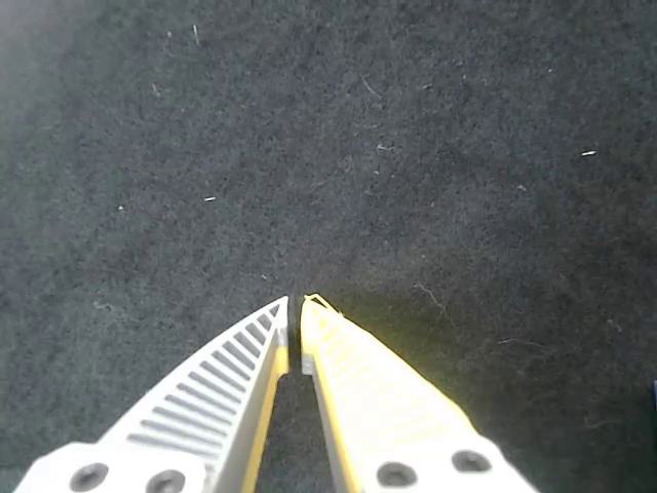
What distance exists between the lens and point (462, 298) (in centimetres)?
14.2

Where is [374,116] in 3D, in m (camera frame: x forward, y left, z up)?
(0.142, -0.017, 0.038)

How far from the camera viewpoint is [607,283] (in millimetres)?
142

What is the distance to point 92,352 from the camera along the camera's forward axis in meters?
0.143

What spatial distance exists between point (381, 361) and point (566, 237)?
0.078 meters

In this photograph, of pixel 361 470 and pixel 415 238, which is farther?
pixel 415 238

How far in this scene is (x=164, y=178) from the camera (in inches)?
5.63

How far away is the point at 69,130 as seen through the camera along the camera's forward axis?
144mm

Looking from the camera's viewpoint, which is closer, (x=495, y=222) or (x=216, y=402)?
(x=216, y=402)

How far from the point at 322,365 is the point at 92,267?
0.271 feet

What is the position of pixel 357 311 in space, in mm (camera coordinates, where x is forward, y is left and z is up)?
(141, -12, -22)

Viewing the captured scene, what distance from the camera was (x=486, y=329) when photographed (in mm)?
140

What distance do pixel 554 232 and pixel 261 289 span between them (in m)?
0.091

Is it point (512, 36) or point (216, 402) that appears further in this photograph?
point (512, 36)

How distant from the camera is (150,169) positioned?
14.3cm

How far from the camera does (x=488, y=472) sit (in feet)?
0.231

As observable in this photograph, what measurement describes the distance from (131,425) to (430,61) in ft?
0.410

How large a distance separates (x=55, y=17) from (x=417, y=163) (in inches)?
4.66

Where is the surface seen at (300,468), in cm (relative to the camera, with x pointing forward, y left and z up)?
(13.7, 0.5, -6.7)

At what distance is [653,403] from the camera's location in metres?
0.139

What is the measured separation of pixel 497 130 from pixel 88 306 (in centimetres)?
13.5
